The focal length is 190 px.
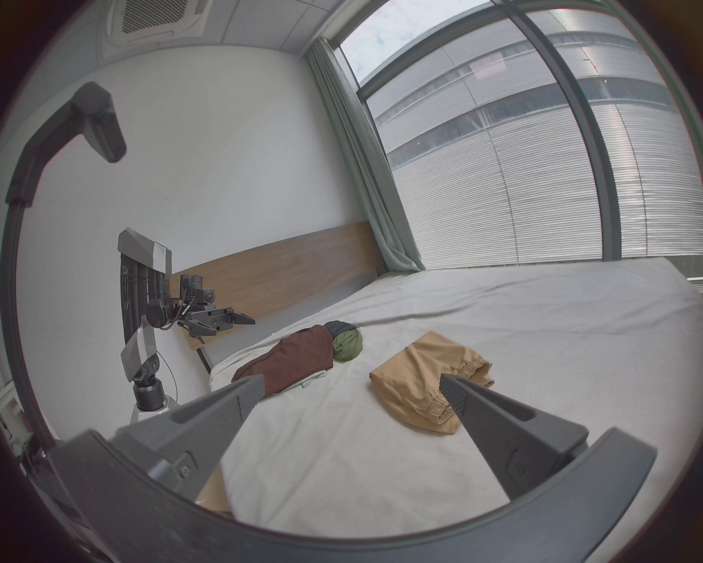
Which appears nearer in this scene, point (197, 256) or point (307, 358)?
point (307, 358)

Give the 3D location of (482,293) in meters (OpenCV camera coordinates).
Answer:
(0.572, 0.049, 0.726)

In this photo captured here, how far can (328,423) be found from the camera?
36.9 cm

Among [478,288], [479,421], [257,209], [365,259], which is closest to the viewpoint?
[479,421]

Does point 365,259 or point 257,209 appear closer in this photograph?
point 257,209

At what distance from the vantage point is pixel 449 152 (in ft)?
3.306

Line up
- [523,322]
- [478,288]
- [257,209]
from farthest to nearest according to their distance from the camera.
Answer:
[257,209] → [478,288] → [523,322]

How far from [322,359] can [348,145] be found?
1569 mm

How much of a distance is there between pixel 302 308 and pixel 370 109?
1701 mm

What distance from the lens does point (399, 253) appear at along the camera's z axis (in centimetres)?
140.9

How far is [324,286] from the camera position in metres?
1.261

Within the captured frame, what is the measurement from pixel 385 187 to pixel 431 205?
0.363 m

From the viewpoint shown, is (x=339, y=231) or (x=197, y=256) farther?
(x=339, y=231)

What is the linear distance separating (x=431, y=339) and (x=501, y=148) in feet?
3.884

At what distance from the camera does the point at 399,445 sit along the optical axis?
0.274m

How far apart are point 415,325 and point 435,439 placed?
440 millimetres

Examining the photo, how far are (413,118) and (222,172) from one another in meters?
1.341

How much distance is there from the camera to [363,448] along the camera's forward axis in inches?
11.36

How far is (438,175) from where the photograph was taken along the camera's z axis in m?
1.116

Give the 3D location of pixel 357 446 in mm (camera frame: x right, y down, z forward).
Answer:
(13, 317, 297)

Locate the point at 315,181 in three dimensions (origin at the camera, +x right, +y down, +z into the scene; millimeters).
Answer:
(-264, -745, 1305)

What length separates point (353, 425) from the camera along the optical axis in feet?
1.148

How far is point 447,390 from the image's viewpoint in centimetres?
8.6
